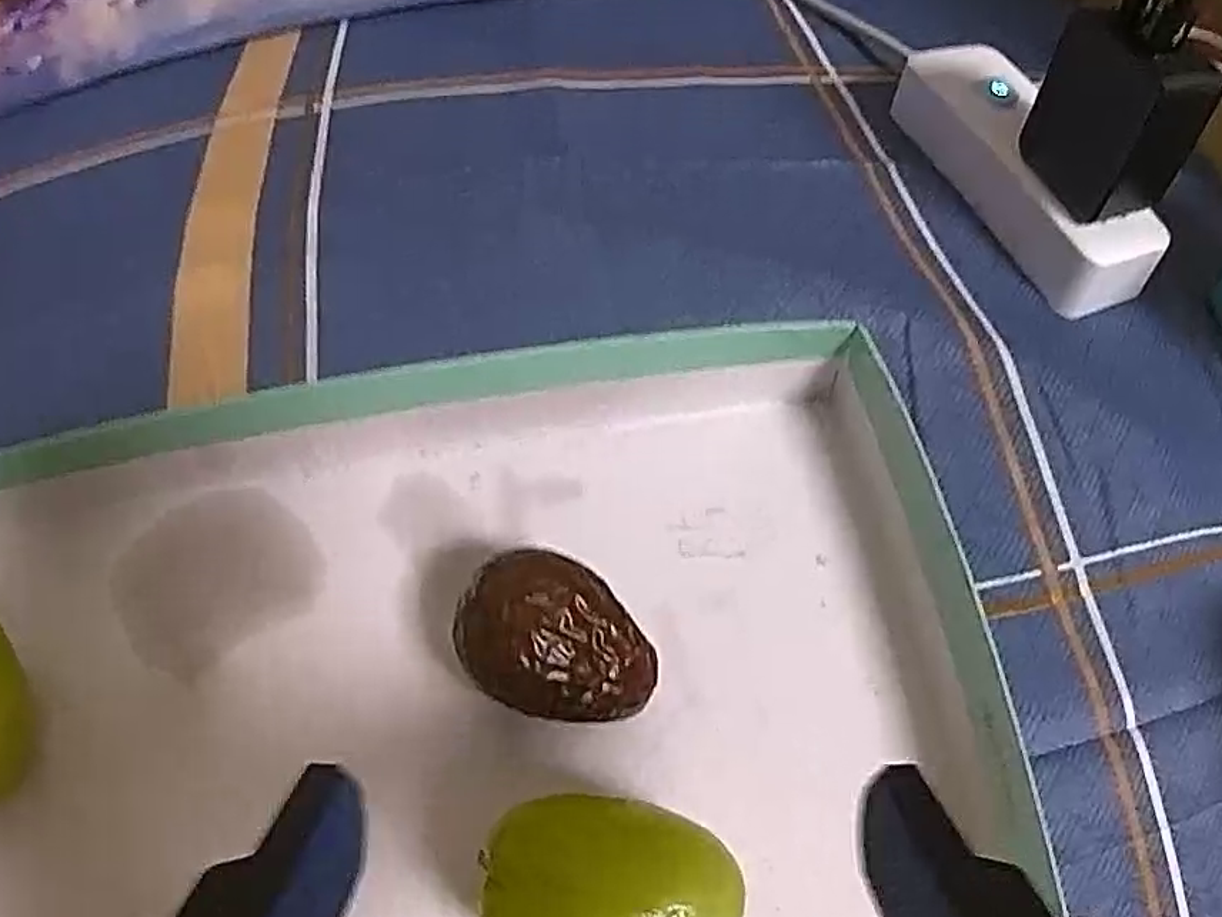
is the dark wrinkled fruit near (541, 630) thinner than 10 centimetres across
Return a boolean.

true

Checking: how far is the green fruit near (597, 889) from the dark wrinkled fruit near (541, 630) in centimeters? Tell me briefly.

Roughly 5.5 centimetres.

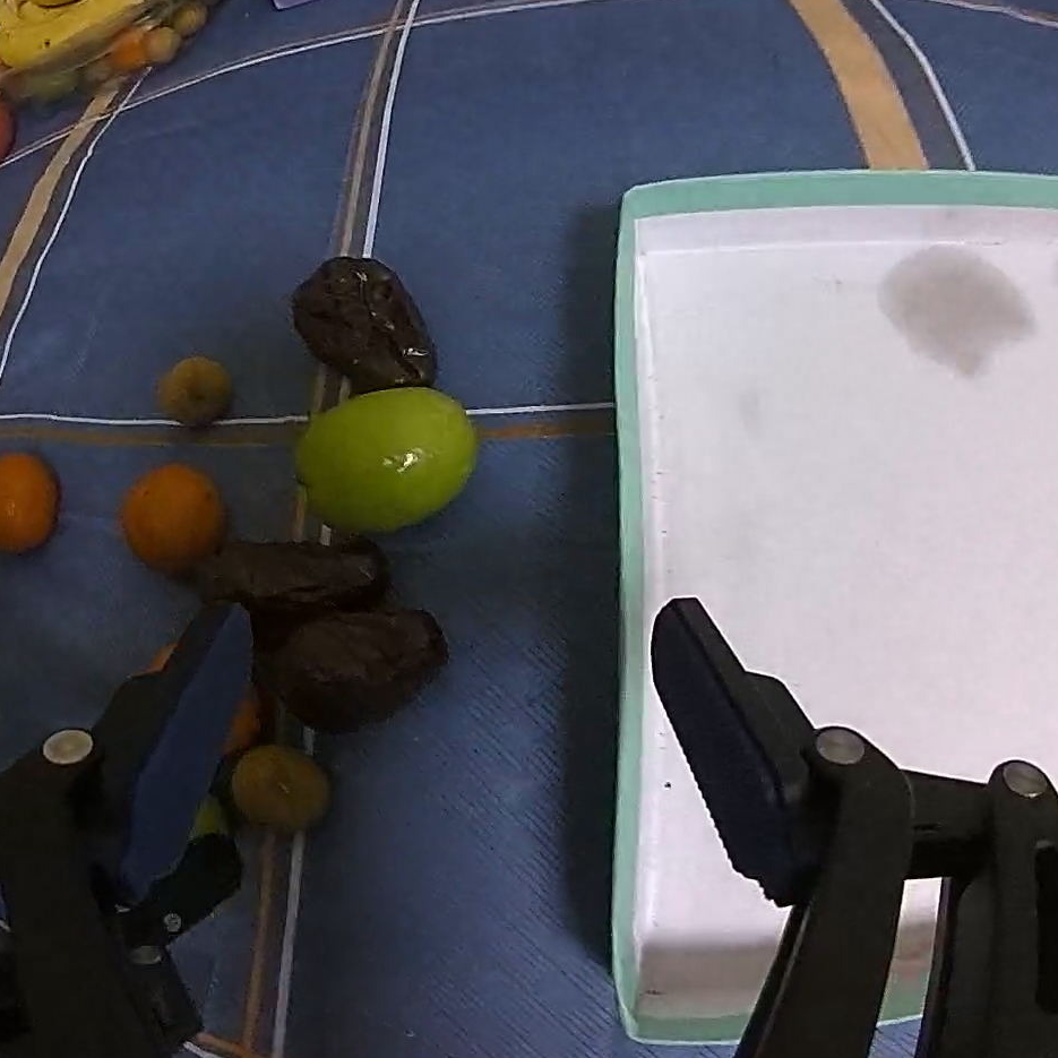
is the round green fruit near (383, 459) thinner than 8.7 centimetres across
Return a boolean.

true

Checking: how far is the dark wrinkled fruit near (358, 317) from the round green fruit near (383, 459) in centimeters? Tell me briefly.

Roughly 5.5 centimetres.

